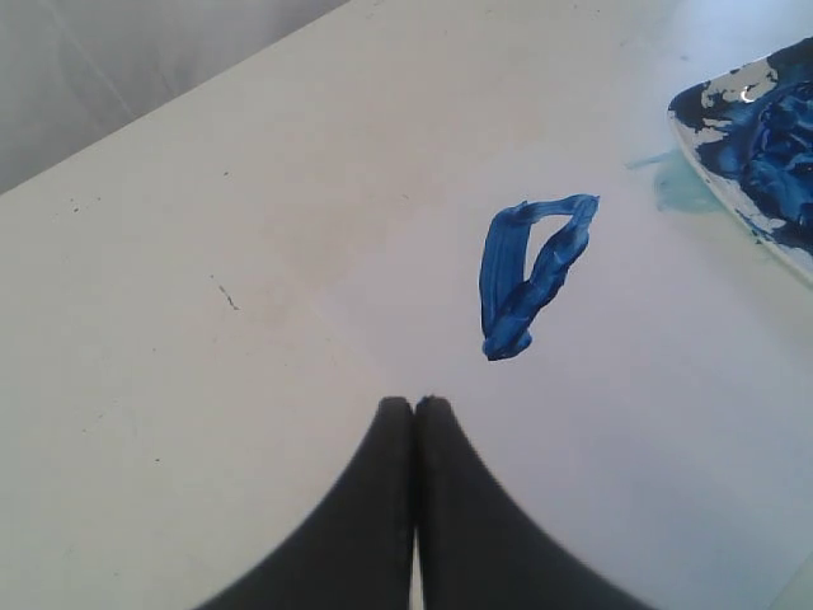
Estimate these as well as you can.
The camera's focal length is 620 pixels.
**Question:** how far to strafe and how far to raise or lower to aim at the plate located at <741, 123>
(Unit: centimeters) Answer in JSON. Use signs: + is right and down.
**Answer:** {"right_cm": 21.6, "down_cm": -2.1}

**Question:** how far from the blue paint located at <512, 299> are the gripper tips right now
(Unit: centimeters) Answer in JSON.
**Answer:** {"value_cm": 27.7}

